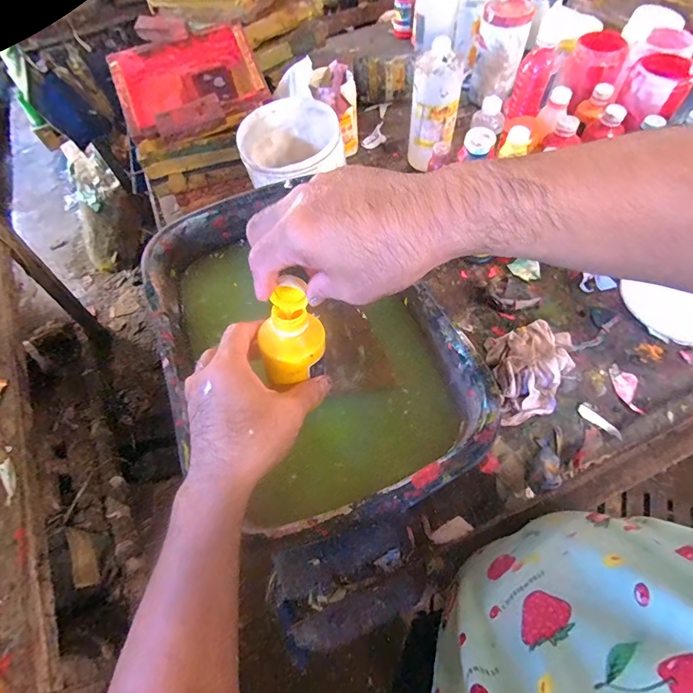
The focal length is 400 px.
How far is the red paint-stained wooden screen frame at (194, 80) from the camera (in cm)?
71.1
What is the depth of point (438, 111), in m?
0.684
